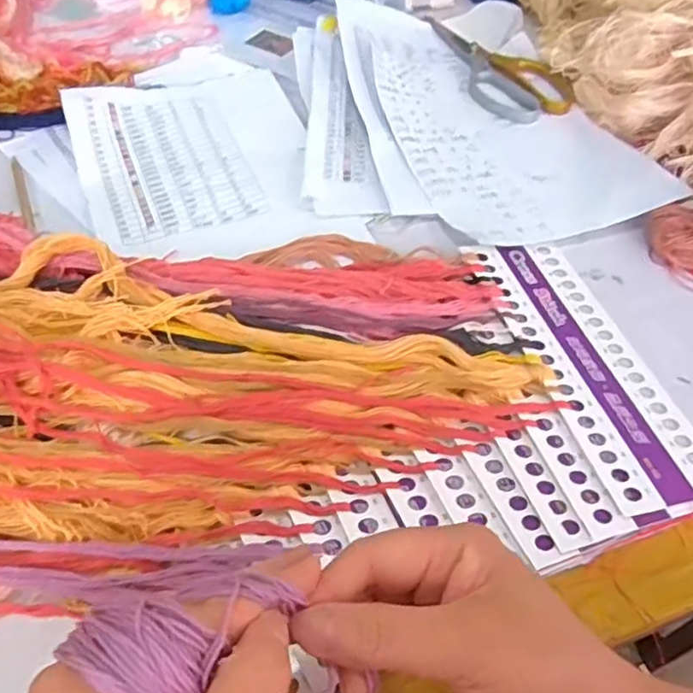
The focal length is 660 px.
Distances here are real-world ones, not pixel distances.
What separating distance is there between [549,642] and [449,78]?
60.1 cm

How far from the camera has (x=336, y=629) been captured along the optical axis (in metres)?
0.228

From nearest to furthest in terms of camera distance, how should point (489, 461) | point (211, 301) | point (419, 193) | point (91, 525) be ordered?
point (91, 525) → point (489, 461) → point (211, 301) → point (419, 193)

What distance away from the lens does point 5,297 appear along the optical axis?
422mm

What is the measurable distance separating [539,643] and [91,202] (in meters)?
0.483

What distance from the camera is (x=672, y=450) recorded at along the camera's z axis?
41.1 centimetres

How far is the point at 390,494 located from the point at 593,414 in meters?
0.146

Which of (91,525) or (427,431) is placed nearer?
(91,525)

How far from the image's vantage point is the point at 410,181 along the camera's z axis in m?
0.574

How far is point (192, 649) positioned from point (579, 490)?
263mm

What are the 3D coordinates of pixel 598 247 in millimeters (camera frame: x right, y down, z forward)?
(201, -78, 533)

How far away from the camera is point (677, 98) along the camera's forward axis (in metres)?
0.598

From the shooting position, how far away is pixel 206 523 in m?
0.363

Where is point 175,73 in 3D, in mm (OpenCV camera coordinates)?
(-176, -280, 689)

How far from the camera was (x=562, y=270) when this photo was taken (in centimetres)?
51.7

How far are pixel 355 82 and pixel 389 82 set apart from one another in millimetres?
33

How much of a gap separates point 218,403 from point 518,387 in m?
0.192

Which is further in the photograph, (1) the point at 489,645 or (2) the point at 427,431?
(2) the point at 427,431

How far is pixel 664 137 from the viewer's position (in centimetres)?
60.0

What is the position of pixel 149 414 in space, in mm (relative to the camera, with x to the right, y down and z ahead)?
(-115, 40, 379)

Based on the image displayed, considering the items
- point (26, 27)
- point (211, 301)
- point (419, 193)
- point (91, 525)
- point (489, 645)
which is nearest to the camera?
point (489, 645)

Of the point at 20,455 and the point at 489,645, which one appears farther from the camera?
the point at 20,455

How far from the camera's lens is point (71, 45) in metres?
0.712
